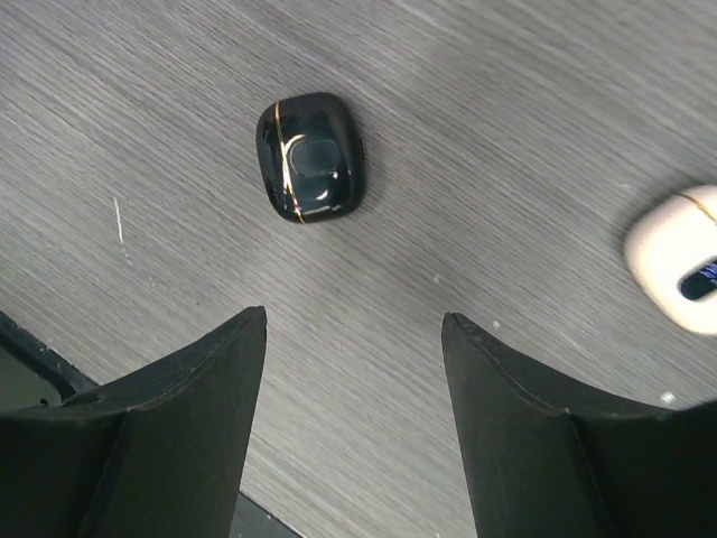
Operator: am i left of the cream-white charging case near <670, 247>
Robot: yes
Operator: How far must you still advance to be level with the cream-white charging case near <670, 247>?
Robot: approx. 2.6 centimetres
